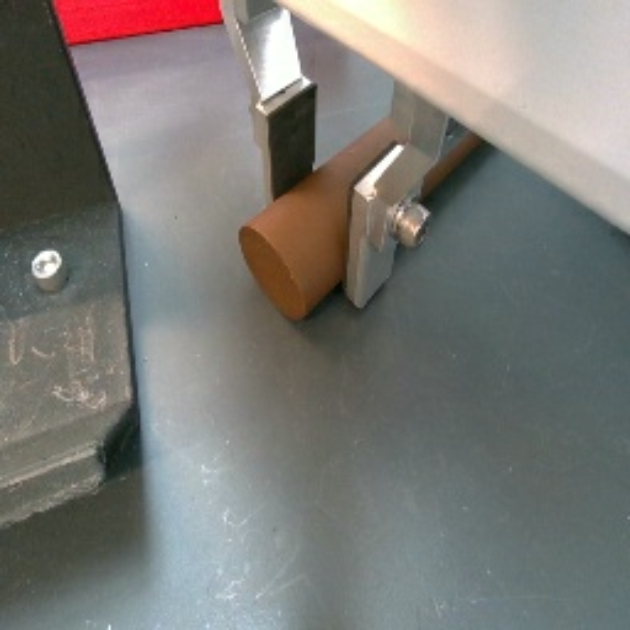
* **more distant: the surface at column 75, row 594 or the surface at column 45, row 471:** The surface at column 75, row 594.
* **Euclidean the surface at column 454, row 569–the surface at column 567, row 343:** 7.9 centimeters.
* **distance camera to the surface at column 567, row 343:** 13.9 centimeters.
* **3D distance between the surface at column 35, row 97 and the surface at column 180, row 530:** 11.1 centimeters.
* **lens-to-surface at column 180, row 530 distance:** 10.4 centimeters.
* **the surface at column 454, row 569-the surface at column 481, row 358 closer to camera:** The surface at column 454, row 569.
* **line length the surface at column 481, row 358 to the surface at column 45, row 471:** 12.7 centimeters.
